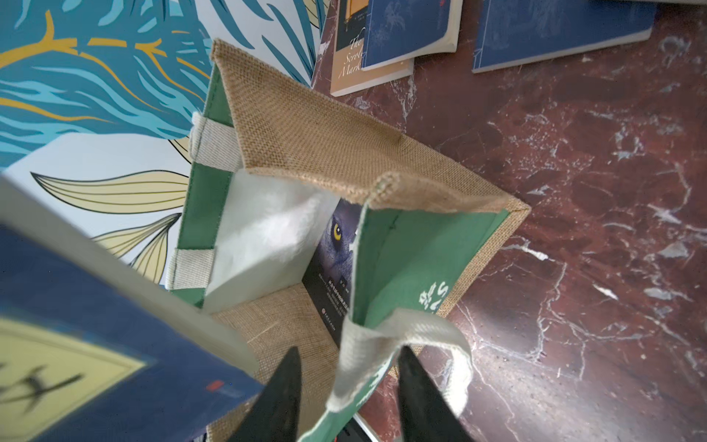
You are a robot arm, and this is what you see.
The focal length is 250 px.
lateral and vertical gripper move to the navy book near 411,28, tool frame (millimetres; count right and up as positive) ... 76, 146
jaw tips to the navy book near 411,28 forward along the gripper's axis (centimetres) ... 30.8
